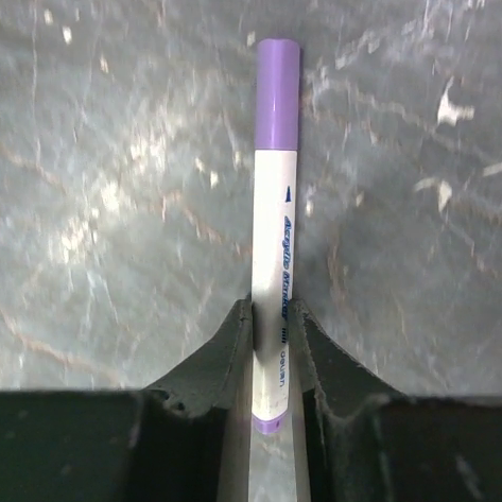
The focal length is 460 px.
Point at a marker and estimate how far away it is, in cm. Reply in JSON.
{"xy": [277, 50], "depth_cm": 12.9}
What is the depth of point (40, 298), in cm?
15.6
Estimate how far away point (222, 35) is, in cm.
13.6
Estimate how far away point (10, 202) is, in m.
0.15
